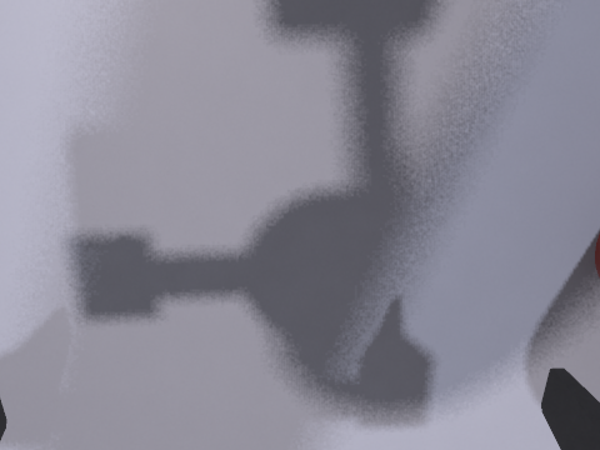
Which side would I find the spot at (x=529, y=190) on relative to my fingers, left or right?
=> Right
Tell me how much farther the gripper must advance to line up with the spot at (x=529, y=190). Give it in meters.
=> 0.085 meters
In the approach direction, what's the distance between the fingertips and the spot at (x=260, y=9), in meters?
=> 0.081 meters
Say the move that gets the fingers lined up with the spot at (x=260, y=9). Give it in meters.
=> 0.003 meters to the left and 0.061 meters up
